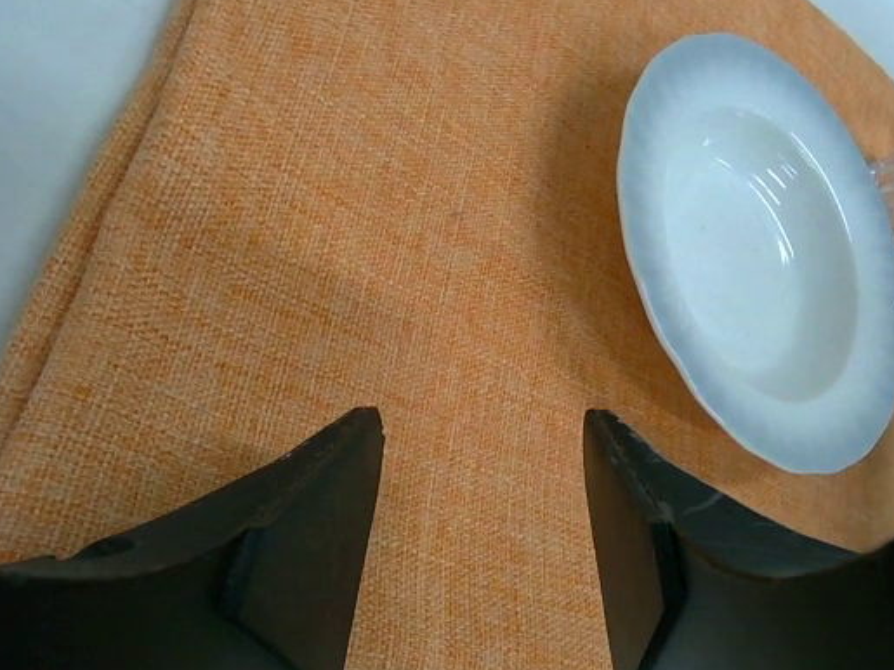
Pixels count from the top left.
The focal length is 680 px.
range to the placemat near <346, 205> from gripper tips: 9.1 centimetres
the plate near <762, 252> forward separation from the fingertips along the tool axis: 14.9 centimetres
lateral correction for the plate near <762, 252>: right
